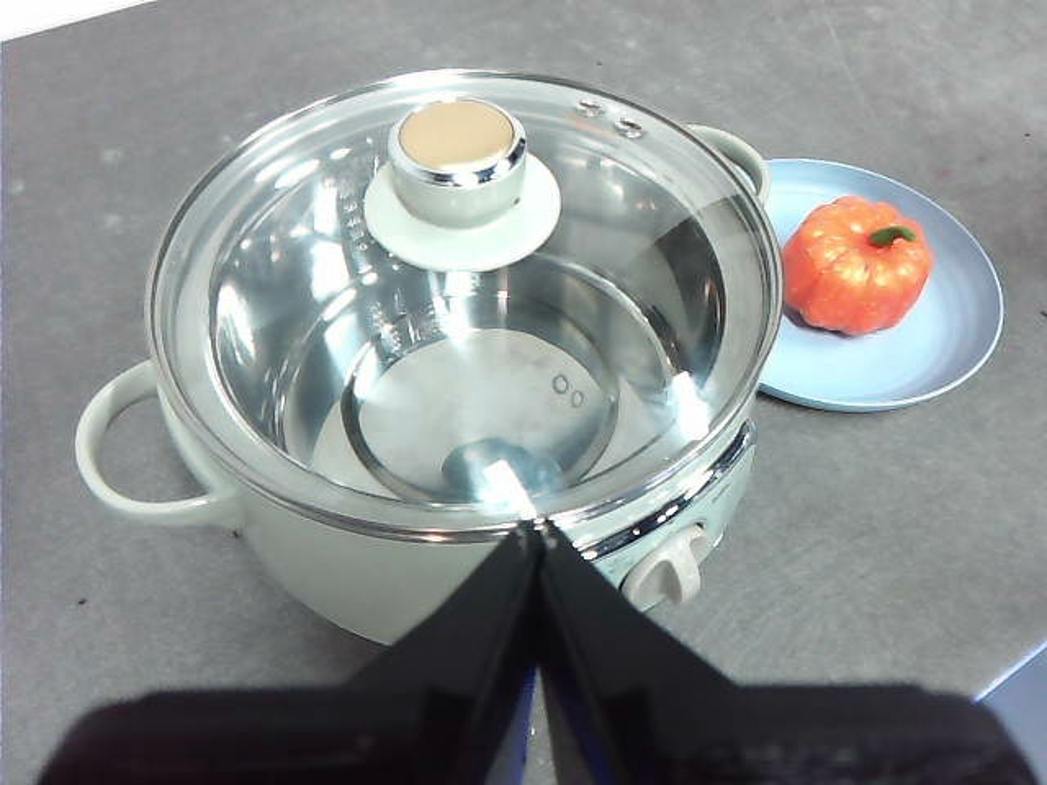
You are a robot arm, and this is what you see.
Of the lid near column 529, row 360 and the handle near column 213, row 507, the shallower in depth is the handle.
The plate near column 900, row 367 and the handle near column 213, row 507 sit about 37 cm from each other.
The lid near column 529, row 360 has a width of 23 cm.
